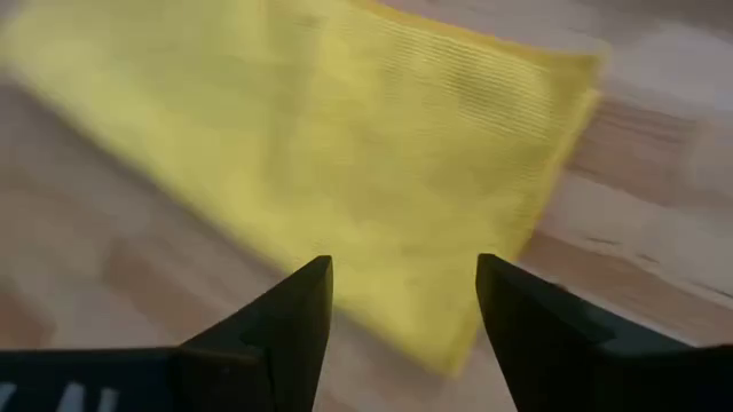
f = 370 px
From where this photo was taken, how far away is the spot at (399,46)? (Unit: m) 0.194 meters
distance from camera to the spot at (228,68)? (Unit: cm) 22.9 centimeters
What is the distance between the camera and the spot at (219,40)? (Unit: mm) 234 millimeters
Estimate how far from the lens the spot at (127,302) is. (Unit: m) 0.239 meters
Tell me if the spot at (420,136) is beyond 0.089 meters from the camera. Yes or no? yes
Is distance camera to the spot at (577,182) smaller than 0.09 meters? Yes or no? no
